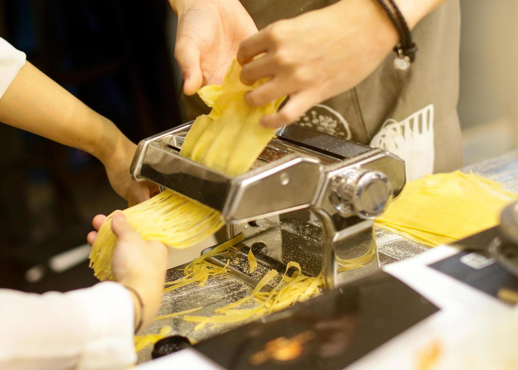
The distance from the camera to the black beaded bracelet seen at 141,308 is 26.8 inches.
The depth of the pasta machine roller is 28.1 inches.
